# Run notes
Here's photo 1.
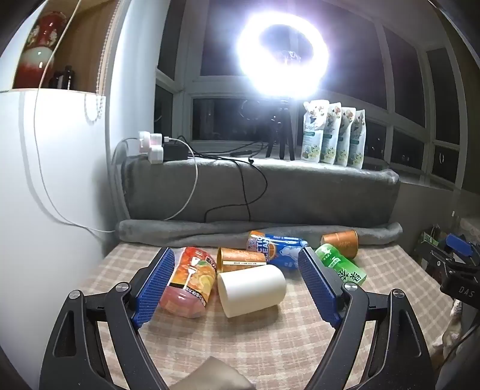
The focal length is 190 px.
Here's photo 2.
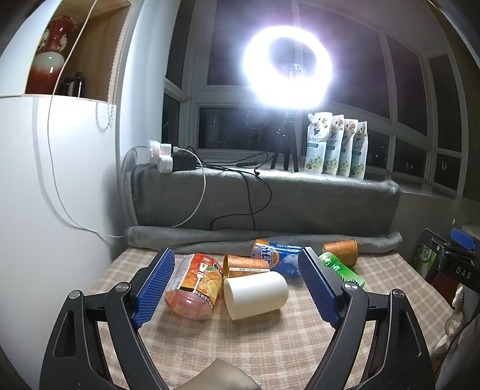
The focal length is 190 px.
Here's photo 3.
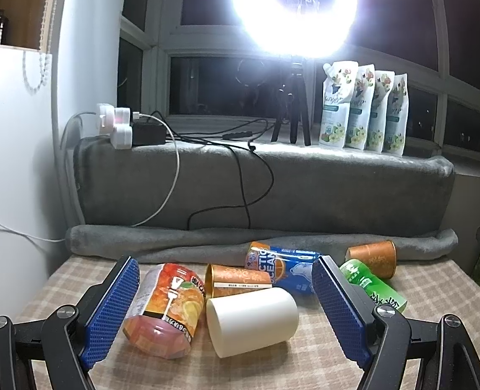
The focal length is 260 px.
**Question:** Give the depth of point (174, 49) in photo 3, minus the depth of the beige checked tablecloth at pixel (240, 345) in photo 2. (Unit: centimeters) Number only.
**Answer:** 78.2

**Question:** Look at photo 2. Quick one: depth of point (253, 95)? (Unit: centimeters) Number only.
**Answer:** 101.7

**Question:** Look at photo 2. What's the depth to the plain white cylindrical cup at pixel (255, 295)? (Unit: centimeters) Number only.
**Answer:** 24.5

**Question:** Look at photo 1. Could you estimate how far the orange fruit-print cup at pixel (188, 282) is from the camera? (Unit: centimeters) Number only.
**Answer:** 22.1

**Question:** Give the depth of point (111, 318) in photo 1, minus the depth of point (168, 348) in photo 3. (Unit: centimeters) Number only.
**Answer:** -18.1

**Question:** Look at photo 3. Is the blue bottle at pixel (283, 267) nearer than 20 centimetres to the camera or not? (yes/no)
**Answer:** No

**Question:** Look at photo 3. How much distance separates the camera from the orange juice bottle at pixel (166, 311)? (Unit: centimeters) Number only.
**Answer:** 23.0

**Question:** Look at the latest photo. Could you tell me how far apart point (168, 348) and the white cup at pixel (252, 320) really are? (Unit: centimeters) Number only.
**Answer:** 9.4

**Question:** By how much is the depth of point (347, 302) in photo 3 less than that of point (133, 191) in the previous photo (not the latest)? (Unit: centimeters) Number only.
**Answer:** 35.5

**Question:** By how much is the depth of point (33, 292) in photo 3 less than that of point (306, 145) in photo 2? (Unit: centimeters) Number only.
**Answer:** 78.5

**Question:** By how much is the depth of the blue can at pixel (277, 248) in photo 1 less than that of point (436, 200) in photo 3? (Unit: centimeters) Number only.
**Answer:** 11.8

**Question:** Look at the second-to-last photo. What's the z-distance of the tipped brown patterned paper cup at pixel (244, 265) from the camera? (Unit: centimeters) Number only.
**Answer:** 31.6

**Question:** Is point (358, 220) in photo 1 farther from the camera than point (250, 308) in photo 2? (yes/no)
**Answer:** Yes

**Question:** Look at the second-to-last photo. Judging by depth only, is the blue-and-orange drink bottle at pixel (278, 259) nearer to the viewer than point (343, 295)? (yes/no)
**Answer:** No

